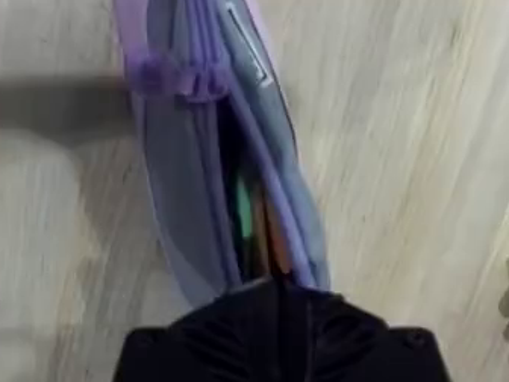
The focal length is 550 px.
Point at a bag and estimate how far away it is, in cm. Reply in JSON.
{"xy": [235, 214], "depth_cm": 22.7}
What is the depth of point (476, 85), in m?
0.35
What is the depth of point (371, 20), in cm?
31.7
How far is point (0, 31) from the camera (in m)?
0.27
